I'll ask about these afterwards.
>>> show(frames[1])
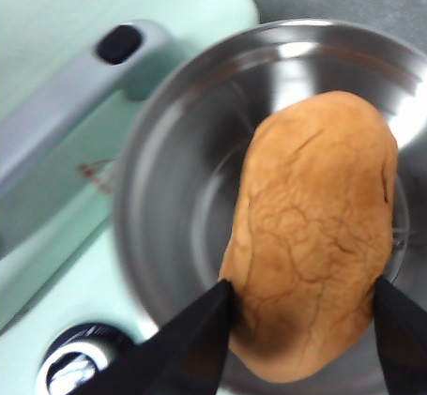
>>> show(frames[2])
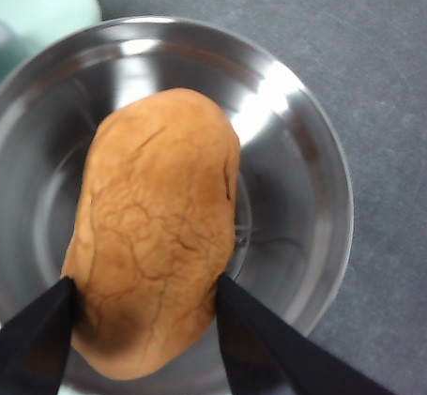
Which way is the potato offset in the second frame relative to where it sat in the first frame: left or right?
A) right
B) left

B

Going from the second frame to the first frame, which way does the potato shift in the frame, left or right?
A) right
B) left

A

